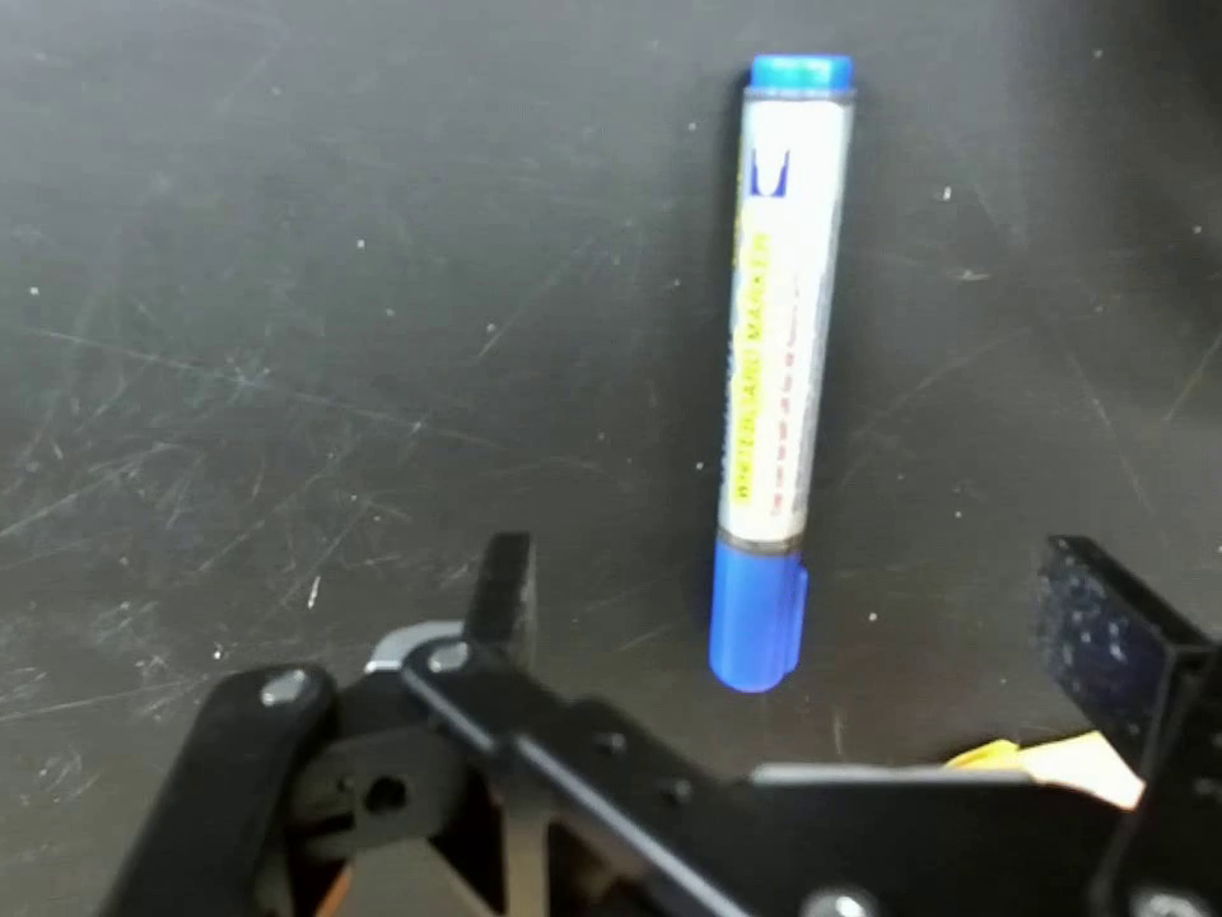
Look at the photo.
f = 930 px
For my lab report, what is the width of the marker at (778, 344)?
a) 0.7 inches b) 3.3 inches c) 1.5 inches
Answer: a
Report the longest visible dimension of the marker at (778, 344).
a) 17.6 inches b) 5.0 inches c) 9.4 inches d) 2.7 inches
Answer: b
the depth at the marker at (778, 344)?
a) 1.1 inches b) 2.1 inches c) 6.7 inches d) 3.7 inches
Answer: c
